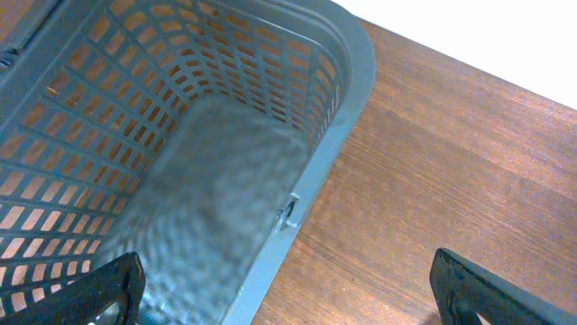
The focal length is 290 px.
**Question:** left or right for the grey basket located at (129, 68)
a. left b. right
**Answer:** a.

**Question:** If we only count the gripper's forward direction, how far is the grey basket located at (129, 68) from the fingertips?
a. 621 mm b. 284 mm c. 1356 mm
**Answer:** b.

